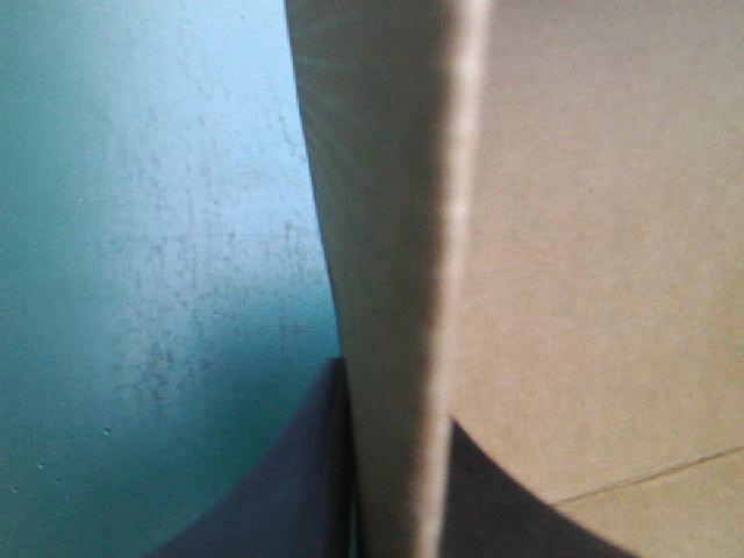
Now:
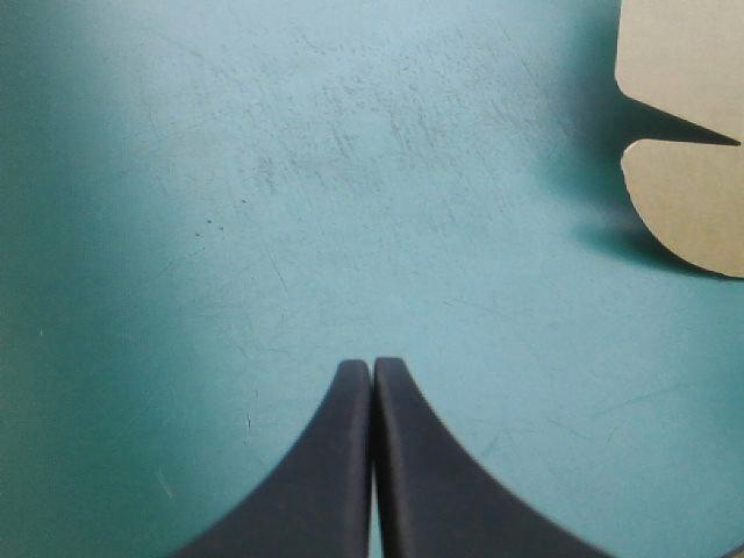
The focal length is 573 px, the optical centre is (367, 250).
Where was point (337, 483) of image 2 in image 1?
on the gripper
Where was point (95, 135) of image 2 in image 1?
out of view
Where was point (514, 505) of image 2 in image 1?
on the gripper
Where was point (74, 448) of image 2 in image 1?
out of view
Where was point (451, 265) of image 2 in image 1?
out of view
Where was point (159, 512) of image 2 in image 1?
out of view
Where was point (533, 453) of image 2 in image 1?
out of view
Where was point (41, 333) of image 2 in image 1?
out of view
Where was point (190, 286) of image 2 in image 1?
out of view
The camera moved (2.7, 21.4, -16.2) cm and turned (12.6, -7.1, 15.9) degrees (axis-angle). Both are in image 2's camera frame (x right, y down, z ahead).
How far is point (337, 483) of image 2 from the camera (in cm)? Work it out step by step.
Same point in image 1: it moves with the camera, so can't triangulate
Depth by eye ≈ 7.4 cm
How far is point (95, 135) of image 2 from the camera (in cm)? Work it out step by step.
Same point in image 1: out of view, so can't triangulate
Depth by eye ≈ 43.2 cm
